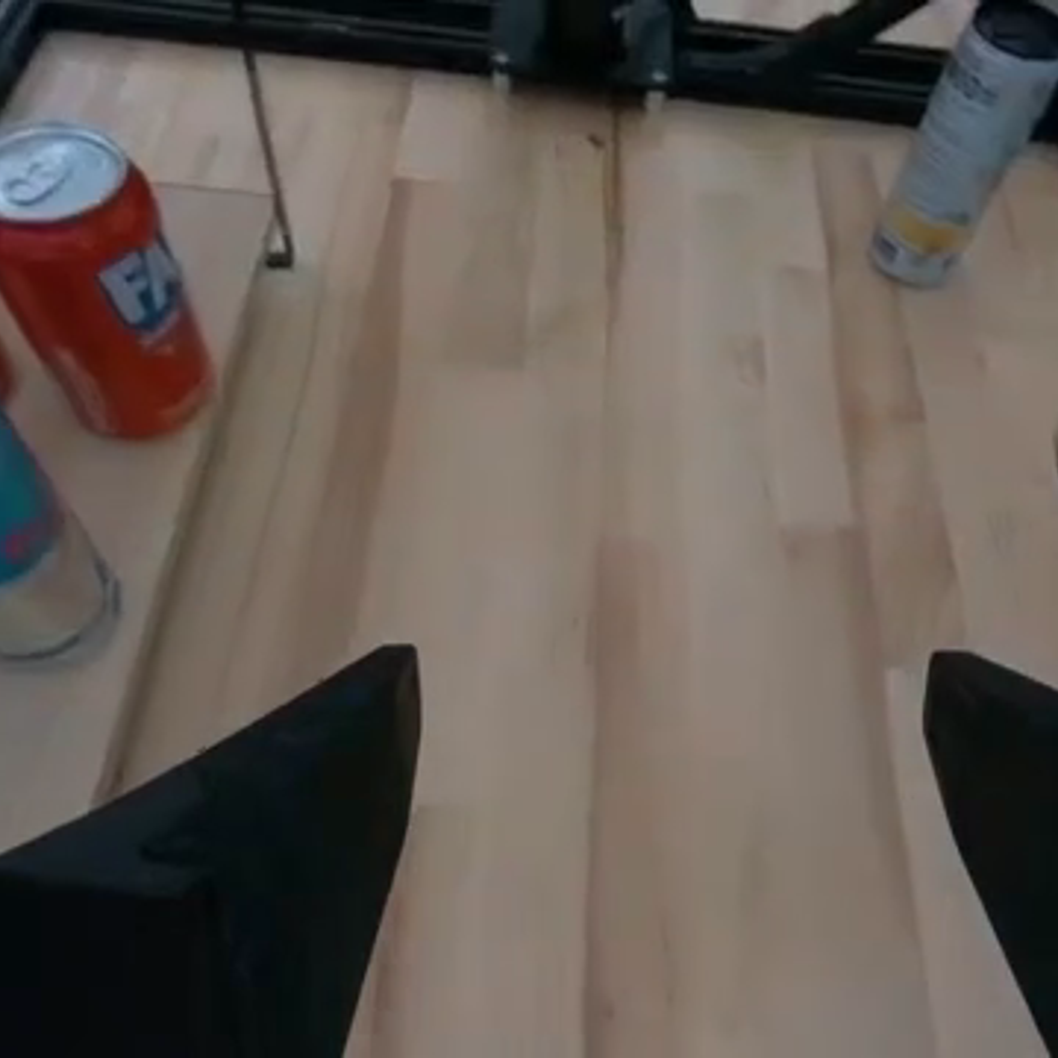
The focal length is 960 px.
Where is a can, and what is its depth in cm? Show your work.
Position in the image: (60, 195)
Edge pixels: (34, 125), (142, 436)
Span in pixels = sqrt((142 - 34)^2 + (436 - 125)^2) = 329 px
Real span: about 12.8 cm
Depth = focal length * real span / span in pixels = 960 * 12.8 / 329 = 37.3 cm
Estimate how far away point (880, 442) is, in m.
0.54
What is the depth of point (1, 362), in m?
0.42
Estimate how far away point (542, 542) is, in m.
0.47
